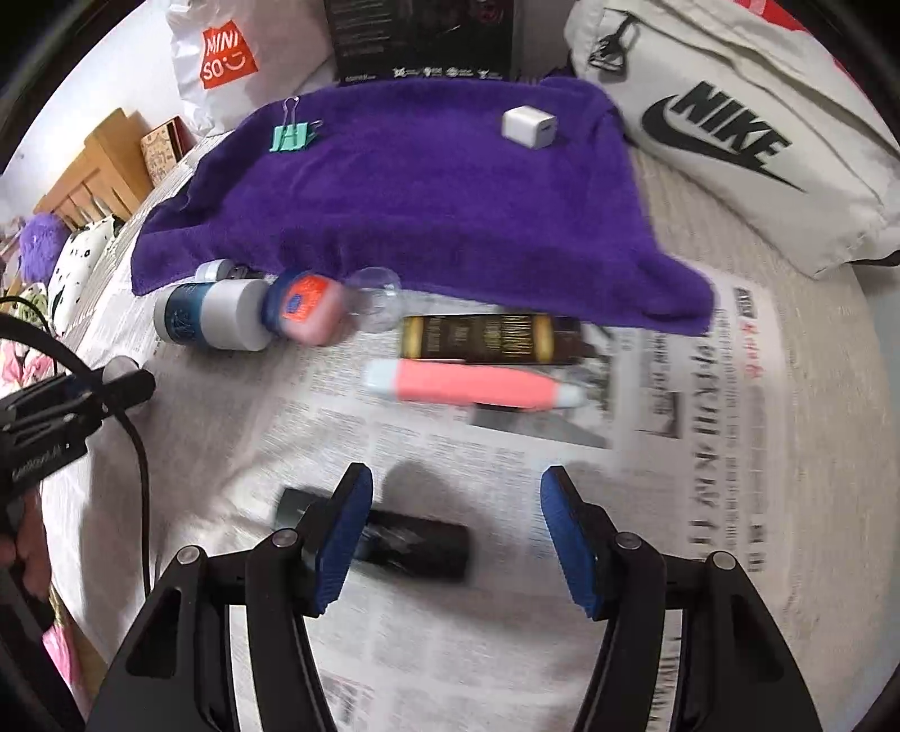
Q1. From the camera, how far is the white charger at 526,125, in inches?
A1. 8 in

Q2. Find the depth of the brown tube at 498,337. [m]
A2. 0.14 m

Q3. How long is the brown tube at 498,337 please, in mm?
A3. 78 mm

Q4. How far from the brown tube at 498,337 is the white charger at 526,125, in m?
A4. 0.17 m

